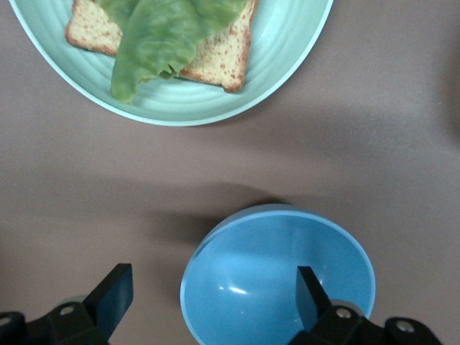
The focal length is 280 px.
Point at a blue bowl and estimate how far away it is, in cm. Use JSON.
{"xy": [238, 285], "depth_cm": 24.4}
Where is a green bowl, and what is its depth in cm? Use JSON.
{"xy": [286, 26], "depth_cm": 18.6}
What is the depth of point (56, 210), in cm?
23.3
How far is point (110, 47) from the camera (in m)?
0.174
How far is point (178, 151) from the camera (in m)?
0.219
